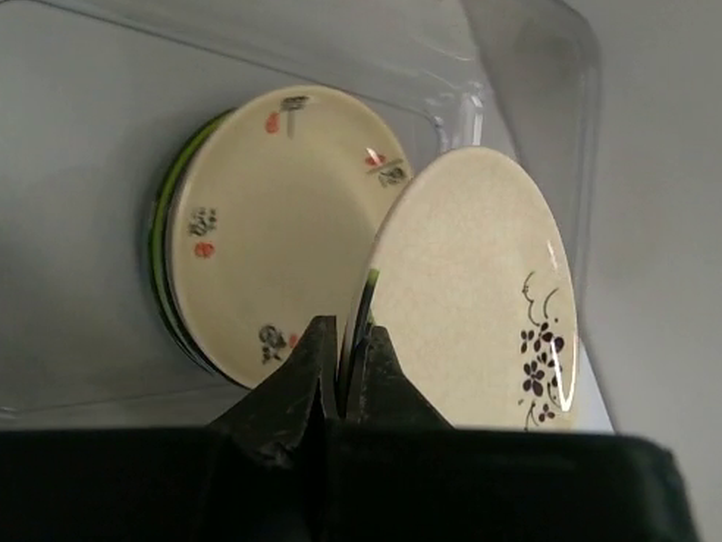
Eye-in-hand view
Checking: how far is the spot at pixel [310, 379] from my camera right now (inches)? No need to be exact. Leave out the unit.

4

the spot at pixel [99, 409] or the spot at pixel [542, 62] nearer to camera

spot at pixel [99, 409]

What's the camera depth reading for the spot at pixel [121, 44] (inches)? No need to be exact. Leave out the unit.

10

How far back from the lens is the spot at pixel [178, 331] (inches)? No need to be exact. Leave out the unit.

11

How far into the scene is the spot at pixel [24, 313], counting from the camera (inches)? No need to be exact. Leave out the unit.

10

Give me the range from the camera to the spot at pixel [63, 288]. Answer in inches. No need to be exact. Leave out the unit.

10

